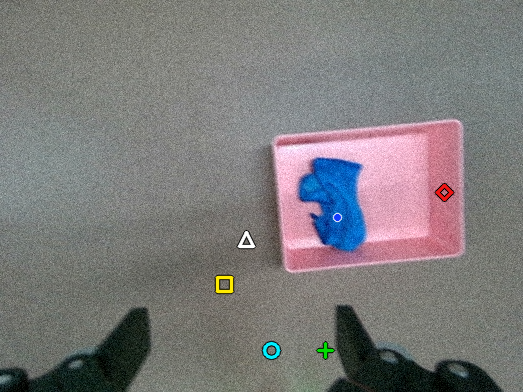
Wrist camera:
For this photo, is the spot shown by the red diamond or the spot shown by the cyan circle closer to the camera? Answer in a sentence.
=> Depth-wise, of the spot shown by the red diamond and the spot shown by the cyan circle, the nearer is the spot shown by the red diamond.
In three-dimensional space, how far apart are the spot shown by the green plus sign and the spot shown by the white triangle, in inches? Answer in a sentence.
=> The actual distance between the spot shown by the green plus sign and the spot shown by the white triangle is close to 12.0 in.
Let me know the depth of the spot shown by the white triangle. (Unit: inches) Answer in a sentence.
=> The spot shown by the white triangle sits 25.7 in from the camera.
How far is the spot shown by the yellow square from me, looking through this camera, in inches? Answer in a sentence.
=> Measured from the camera, the spot shown by the yellow square is 26.2 in away.
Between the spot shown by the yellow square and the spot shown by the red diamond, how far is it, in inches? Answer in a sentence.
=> The real-world distance between the spot shown by the red diamond and the spot shown by the yellow square is approximately 18.5 in.
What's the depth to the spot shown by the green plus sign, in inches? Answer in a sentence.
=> Along the camera's viewing axis, the spot shown by the green plus sign is 27.0 in out.
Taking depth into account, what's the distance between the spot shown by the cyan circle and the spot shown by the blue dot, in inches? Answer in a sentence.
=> The 3D distance between the spot shown by the cyan circle and the spot shown by the blue dot comes to 12.9 in.
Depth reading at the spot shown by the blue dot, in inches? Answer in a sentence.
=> From the lens, the spot shown by the blue dot is about 24.2 in away.
